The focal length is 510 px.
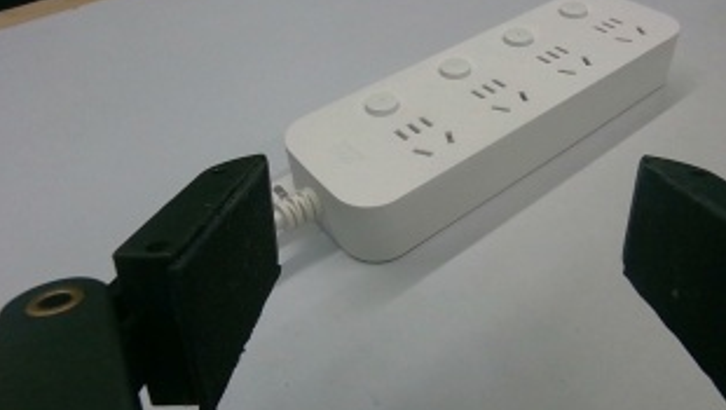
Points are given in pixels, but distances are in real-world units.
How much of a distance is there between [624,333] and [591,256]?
0.034 metres

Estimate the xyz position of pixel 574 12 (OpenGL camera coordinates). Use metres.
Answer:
(0.111, 0.100, -0.255)

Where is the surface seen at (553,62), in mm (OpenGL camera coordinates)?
(89, 66, -228)

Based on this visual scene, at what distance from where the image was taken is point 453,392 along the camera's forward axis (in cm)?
15.7

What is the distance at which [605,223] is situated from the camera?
0.196m

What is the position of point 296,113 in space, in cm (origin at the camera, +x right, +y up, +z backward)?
(-3.5, 4.9, -28.0)

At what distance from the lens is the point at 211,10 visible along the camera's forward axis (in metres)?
0.394

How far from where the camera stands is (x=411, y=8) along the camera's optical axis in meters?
0.355

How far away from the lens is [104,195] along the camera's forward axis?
0.828ft

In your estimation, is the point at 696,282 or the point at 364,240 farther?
the point at 364,240

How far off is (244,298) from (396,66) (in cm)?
23.3

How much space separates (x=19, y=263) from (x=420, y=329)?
0.173 metres

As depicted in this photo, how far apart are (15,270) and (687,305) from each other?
246 mm

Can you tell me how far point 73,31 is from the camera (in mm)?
395

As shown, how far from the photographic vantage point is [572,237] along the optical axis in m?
0.193

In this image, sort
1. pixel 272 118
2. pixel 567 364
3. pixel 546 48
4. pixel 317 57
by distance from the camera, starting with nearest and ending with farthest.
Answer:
pixel 567 364 → pixel 546 48 → pixel 272 118 → pixel 317 57

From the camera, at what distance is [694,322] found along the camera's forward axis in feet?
0.273

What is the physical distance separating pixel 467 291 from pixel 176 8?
338 mm

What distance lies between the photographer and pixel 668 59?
241 mm

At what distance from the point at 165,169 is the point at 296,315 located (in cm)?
11.8

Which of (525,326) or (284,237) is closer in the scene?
(525,326)

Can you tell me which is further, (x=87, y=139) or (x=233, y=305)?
(x=87, y=139)

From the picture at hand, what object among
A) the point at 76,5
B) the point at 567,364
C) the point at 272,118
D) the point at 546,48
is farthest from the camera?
the point at 76,5
